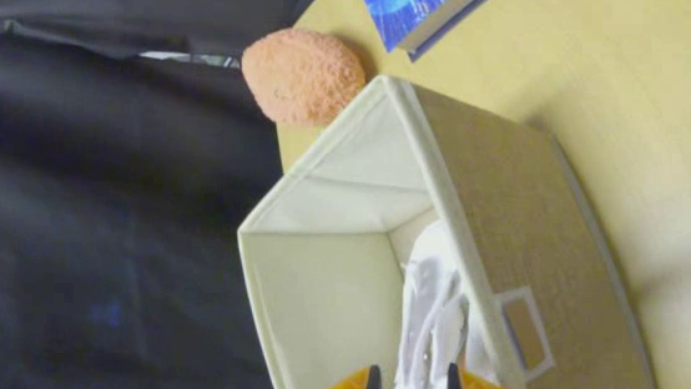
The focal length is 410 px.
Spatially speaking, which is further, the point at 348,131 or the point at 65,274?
the point at 65,274

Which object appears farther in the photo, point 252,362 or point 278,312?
point 252,362

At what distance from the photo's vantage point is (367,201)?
0.999 feet

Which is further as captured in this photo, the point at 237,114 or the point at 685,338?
the point at 237,114

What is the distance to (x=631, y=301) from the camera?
0.225m

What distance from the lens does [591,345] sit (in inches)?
6.56

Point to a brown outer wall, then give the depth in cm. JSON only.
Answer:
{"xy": [534, 216], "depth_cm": 19.4}

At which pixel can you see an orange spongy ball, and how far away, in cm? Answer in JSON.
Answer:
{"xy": [303, 77], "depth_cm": 43.6}

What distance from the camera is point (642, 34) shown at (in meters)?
0.219

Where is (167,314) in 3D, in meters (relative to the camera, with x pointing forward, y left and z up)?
(0.580, 0.289, -0.209)

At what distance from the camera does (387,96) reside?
0.595 ft

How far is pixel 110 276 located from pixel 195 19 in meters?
0.548

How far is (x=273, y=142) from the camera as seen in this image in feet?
2.560

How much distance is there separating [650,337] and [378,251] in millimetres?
245

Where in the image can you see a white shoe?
(434, 316)

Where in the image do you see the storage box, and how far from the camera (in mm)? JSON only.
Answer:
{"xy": [323, 289], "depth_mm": 313}

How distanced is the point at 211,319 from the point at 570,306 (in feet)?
1.879

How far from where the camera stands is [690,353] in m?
0.182

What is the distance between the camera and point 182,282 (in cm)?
61.4

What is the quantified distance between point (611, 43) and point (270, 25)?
2.214 ft

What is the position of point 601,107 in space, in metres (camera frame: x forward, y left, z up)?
(0.251, -0.184, 0.077)
